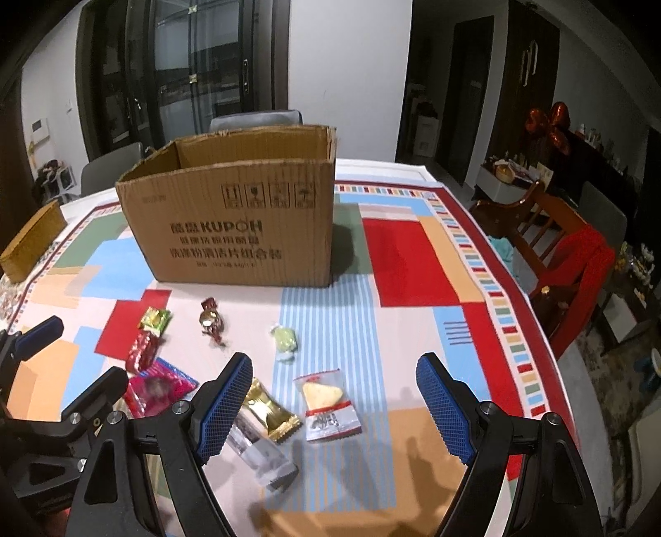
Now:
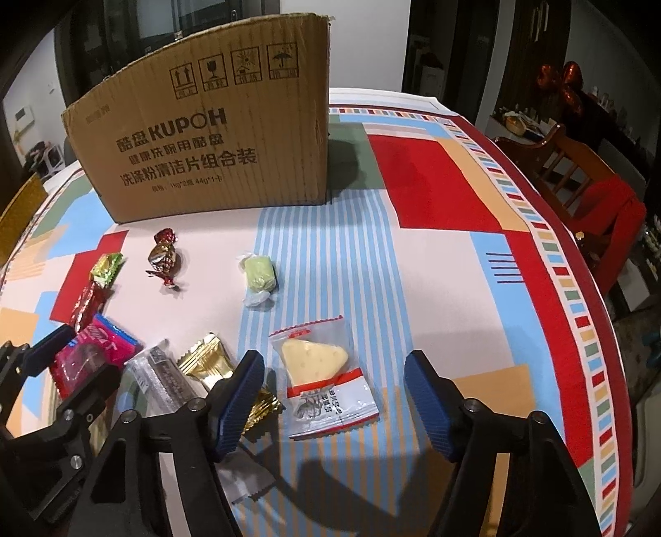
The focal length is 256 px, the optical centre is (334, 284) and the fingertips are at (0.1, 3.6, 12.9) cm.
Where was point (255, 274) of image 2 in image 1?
[283, 339]
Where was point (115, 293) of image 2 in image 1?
[167, 342]
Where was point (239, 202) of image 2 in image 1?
[265, 282]
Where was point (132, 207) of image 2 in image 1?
[176, 273]
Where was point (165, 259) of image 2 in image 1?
[214, 323]
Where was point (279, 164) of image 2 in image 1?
[297, 262]
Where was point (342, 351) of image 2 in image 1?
[339, 390]
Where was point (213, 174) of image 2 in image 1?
[249, 262]
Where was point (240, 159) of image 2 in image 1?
[270, 256]
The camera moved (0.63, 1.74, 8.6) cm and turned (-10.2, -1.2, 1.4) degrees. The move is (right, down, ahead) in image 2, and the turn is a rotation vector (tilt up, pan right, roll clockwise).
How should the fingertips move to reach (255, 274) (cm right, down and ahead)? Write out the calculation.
In image 1: (283, 339)
Lens distortion: small
Without the rotation = (283, 339) rotated by (10.2, 1.2, -1.4) degrees = (290, 294)
Parallax in x = 290 - 255 = 35 px
Pixels from centre = 290 - 334 = -44 px
Depth = (focal length * move right - pixels from centre * move ahead) / parallax = (256 * 0.63 - (-44) * 8.6) / 35 = (161.28 - (-378.4)) / 35 = 539.68 / 35 = 15.4 cm
Right of the camera: about -4.9 cm
Down from the camera: about -0.7 cm
Offset = (right, down, depth) - fingertips = (-4.9, -0.7, 15.4) - (0.1, 3.6, 12.9) = (-5.0, -4.3, 2.5) cm
Would closing now pinch that exact spot? no
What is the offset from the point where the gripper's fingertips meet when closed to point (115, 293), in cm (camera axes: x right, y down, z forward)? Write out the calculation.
In image 1: (167, 342)
Lens distortion: too large to triangulate
Estimated depth: about 15.2 cm
Right of the camera: about -18.0 cm
Down from the camera: about 0.7 cm
Offset = (right, down, depth) - fingertips = (-18.0, 0.7, 15.2) - (0.1, 3.6, 12.9) = (-18.1, -2.9, 2.3) cm
Would closing now pinch that exact spot? no
